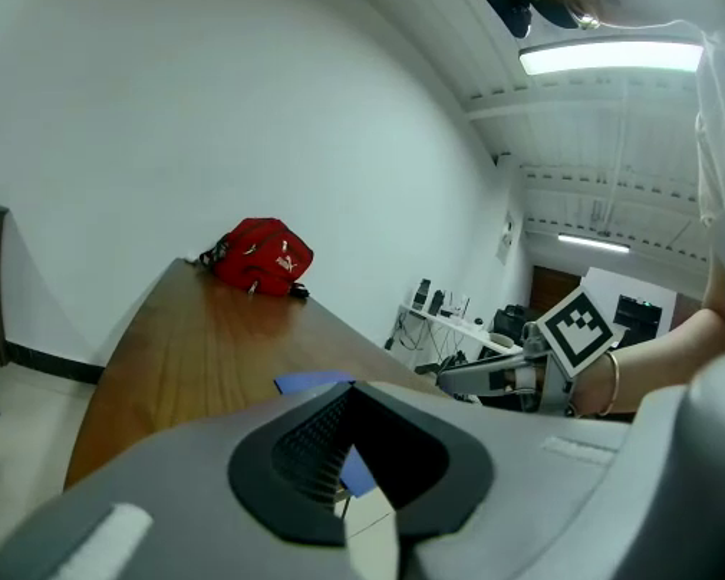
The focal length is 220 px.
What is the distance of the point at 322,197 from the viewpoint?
1.081m

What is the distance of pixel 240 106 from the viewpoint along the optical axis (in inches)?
27.03

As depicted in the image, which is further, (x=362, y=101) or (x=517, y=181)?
(x=517, y=181)

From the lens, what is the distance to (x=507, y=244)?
2535 millimetres

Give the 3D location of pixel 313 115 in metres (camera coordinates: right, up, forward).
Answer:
(-0.235, 0.895, 0.902)

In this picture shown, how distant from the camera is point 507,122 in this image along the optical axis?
5.740ft

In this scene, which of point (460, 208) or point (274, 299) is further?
point (460, 208)

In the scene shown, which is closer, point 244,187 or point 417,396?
point 417,396

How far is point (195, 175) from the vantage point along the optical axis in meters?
0.684

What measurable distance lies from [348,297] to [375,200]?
65.0cm

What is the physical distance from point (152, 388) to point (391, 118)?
5.471 ft

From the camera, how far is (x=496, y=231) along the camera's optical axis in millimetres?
2279

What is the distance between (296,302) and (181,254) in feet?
1.819

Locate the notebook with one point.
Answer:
(310, 384)

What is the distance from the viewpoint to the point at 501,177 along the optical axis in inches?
89.86

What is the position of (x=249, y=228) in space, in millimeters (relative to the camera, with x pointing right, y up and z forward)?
(-437, 236, 752)

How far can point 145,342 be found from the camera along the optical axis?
0.235 metres

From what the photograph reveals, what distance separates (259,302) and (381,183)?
1074 mm
